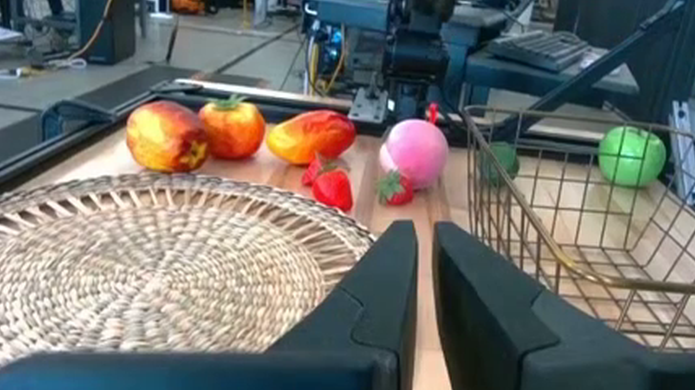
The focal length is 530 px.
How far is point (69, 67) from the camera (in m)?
3.272
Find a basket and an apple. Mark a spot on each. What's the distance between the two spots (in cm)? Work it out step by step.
Basket: at (686, 259), depth ≈ 41.2 cm
Apple: at (630, 148), depth ≈ 51.0 cm
Difference in the image plane ≈ 8.8 cm
Depth difference = 51.0 − 41.2 = 9.8 cm
Straight-line distance = √(difference in the image plane² + depth difference²) = √(8.8² + 9.8²) = 13.2 cm
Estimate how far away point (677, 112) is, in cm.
56.5
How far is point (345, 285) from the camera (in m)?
0.076
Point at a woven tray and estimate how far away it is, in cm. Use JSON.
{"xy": [130, 262], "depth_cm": 33.2}
